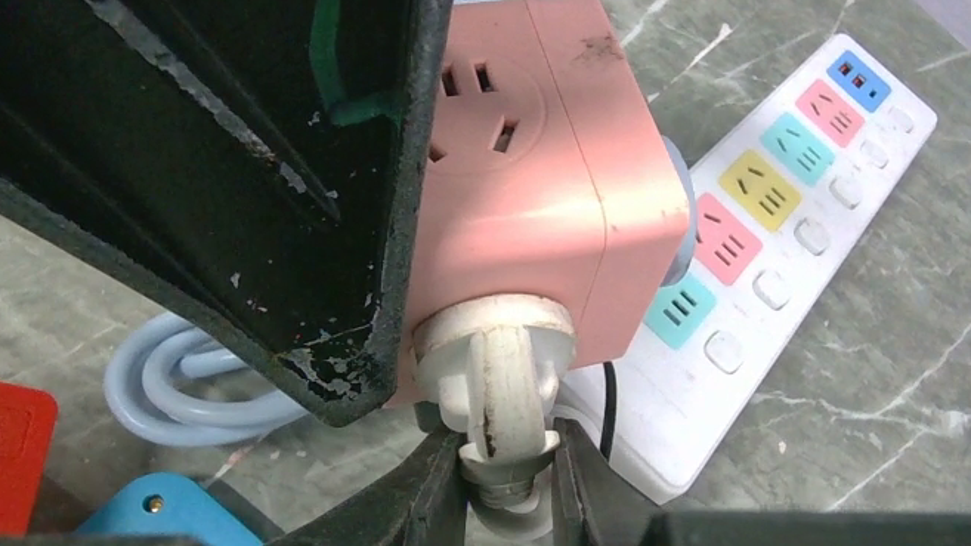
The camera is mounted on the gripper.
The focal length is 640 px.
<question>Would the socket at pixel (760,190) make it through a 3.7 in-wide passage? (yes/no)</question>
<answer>Yes</answer>
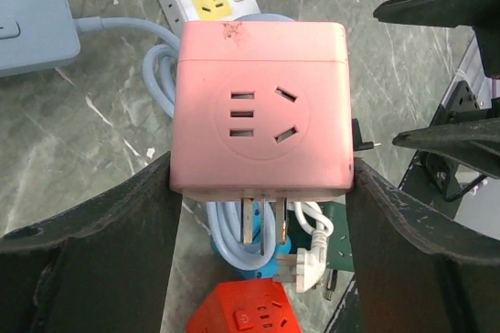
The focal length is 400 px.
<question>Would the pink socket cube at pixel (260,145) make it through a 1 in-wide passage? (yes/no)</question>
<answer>No</answer>
